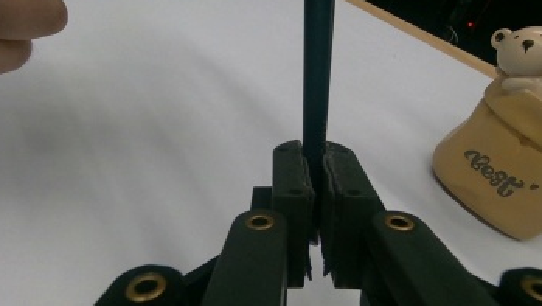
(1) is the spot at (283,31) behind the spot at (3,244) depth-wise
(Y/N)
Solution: Y
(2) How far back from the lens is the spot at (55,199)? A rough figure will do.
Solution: 172 mm
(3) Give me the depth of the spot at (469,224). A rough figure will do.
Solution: 196 mm
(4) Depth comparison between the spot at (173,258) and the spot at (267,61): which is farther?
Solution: The spot at (267,61)
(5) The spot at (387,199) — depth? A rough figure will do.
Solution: 202 mm
